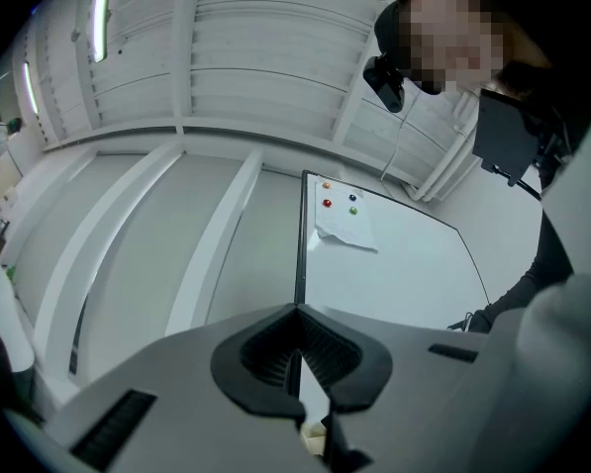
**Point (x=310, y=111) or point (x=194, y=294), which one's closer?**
I'd say point (x=194, y=294).

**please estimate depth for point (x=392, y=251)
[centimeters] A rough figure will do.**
I'd estimate 44 centimeters.

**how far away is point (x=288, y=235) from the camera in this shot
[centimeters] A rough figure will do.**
Roughly 102 centimeters.

